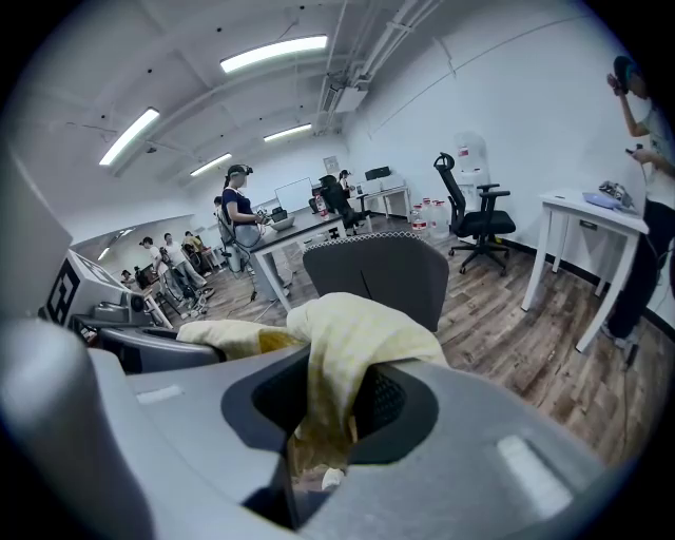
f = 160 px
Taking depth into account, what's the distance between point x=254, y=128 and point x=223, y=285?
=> About 3.98 meters.
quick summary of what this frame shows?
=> A fisheye view past a grey gripper with a cloth draped over it, looking into a white-walled room with desks, office chairs and several people.
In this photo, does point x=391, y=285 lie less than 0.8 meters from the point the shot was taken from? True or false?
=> True.
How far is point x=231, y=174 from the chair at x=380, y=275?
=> About 1.79 meters.
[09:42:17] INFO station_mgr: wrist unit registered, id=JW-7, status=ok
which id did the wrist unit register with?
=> It registered with id JW-7.
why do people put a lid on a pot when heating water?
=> The lid keeps heat and steam in, so the water boils sooner.
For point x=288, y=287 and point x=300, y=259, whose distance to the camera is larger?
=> Point x=300, y=259.
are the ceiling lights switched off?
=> No, the ceiling lights are on.
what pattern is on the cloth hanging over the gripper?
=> It has a pale yellow and white checked pattern.
